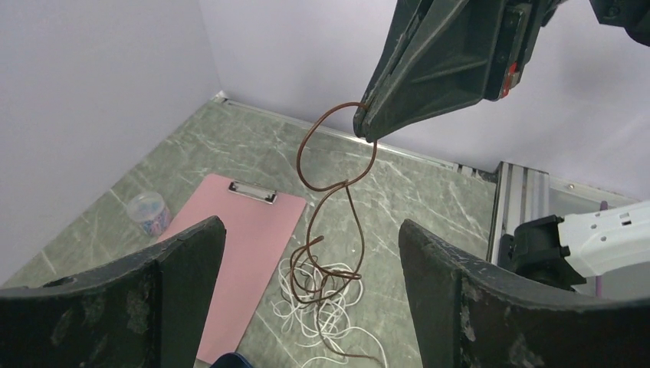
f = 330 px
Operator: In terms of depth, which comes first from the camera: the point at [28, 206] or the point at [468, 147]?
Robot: Pretty sure it's the point at [28, 206].
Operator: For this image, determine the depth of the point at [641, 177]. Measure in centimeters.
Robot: The point at [641, 177] sits about 61.0 cm away.
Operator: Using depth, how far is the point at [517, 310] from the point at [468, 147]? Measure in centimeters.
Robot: Roughly 71.5 cm.
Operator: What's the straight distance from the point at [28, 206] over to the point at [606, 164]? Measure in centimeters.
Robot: Looks like 101.8 cm.
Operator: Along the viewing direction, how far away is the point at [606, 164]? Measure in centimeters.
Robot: Roughly 61.8 cm.
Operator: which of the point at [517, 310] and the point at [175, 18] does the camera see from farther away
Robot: The point at [175, 18] is deeper.
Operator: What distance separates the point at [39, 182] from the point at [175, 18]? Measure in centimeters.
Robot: That's roughly 40.1 cm.
